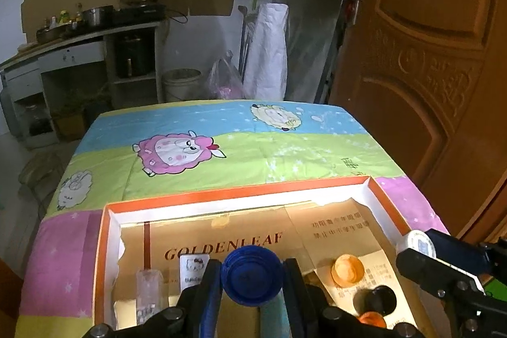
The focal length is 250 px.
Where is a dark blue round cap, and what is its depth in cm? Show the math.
Position in the image: (250, 272)
Endpoints: (252, 245), (252, 306)
Apparent size = 306 − 245 = 61 px
True size ≈ 3.0 cm
Distance = focal length × true size ÷ apparent size = 250 × 3.0 ÷ 61 = 12.3 cm
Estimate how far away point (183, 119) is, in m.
0.40
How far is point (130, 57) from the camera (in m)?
1.23
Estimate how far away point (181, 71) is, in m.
1.64
